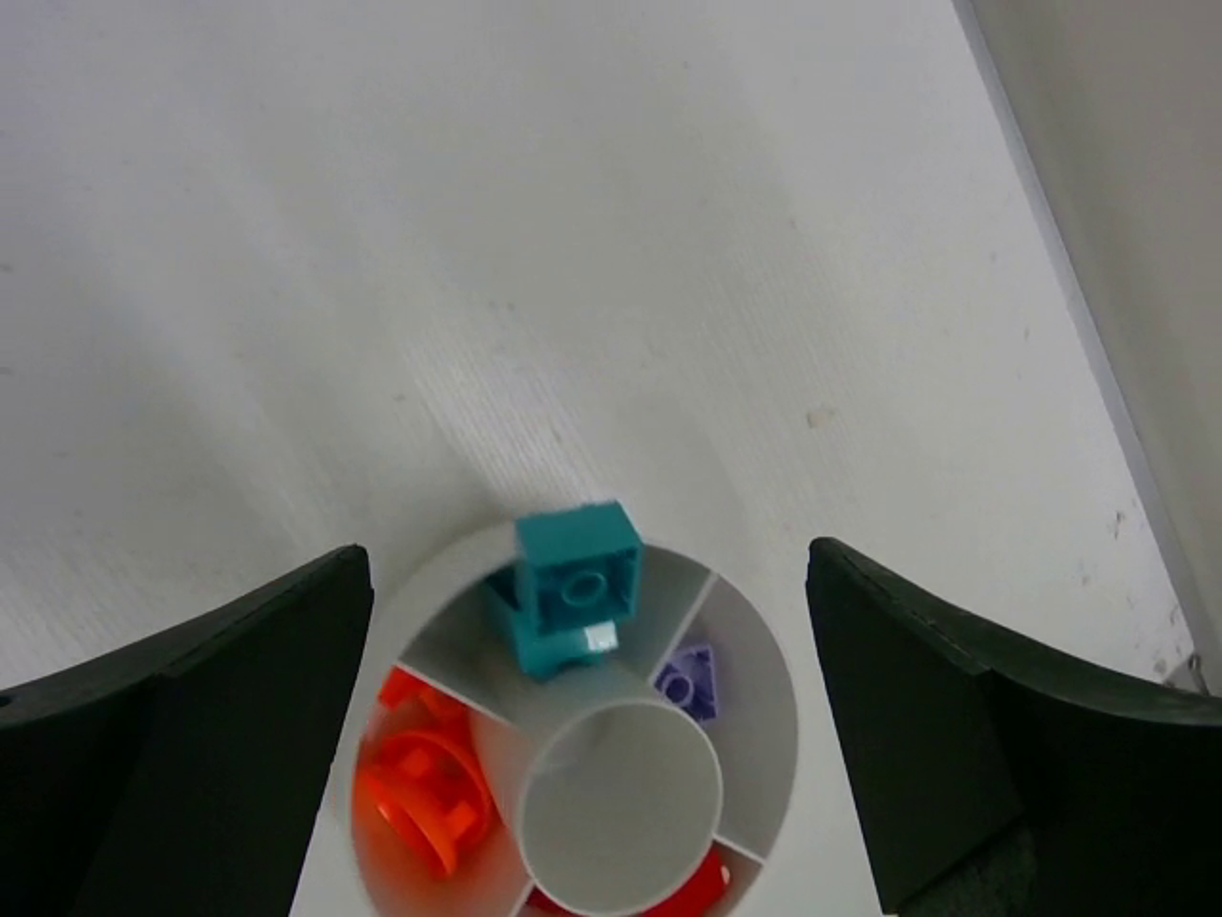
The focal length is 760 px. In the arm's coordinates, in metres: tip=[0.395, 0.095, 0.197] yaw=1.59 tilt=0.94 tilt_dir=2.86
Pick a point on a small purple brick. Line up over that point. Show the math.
Small purple brick: at (688, 679)
Going straight down, the gripper lands at: (511, 536)
Gap right in the image ≈ 0.083 m
Gap up in the image ≈ -0.063 m
Image right, in the arm's axes = (cos(yaw), sin(yaw)) = (cos(1.59), sin(1.59)) = (-0.019, 1.000)
Image up, in the arm's axes = (-sin(yaw), cos(yaw)) = (-1.000, -0.019)
Move = gap right × image right + gap up × image up = 0.083 × (-0.019, 1.000) + (-0.063) × (-1.000, -0.019) = (0.061, 0.084) m
Target = tip + move = (0.395, 0.095) + (0.061, 0.084) = (0.456, 0.179) m
Distance to move = √(0.061² + 0.084²) = 0.104 m
Lined up before moving (within 0.02 m)? 0.104 ≥ 0.02, so no
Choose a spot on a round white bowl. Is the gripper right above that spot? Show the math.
Round white bowl: at (621, 812)
Going straight down, the gripper lands at: (511, 536)
Gap right in the image ≈ 0.040 m
Gap up in the image ≈ -0.093 m
Image right, in the arm's axes = (cos(yaw), sin(yaw)) = (cos(1.59), sin(1.59)) = (-0.019, 1.000)
Image up, in the arm's axes = (-sin(yaw), cos(yaw)) = (-1.000, -0.019)
Move = gap right × image right + gap up × image up = 0.040 × (-0.019, 1.000) + (-0.093) × (-1.000, -0.019) = (0.092, 0.042) m
Target = tip + move = (0.395, 0.095) + (0.092, 0.042) = (0.487, 0.137) m
Distance to move = √(0.092² + 0.042²) = 0.101 m
Lined up (within 0.02 m)? 0.101 ≥ 0.02, so no
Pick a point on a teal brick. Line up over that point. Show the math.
Teal brick: at (573, 583)
Going straight down, the gripper lands at: (511, 536)
Gap right in the image ≈ 0.019 m
Gap up in the image ≈ -0.014 m
Image right, in the arm's axes = (cos(yaw), sin(yaw)) = (cos(1.59), sin(1.59)) = (-0.019, 1.000)
Image up, in the arm's axes = (-sin(yaw), cos(yaw)) = (-1.000, -0.019)
Move = gap right × image right + gap up × image up = 0.019 × (-0.019, 1.000) + (-0.014) × (-1.000, -0.019) = (0.014, 0.019) m
Target = tip + move = (0.395, 0.095) + (0.014, 0.019) = (0.409, 0.114) m
Distance to move = √(0.014² + 0.019²) = 0.024 m
Lined up before moving (within 0.02 m)? 0.024 ≥ 0.02, so no
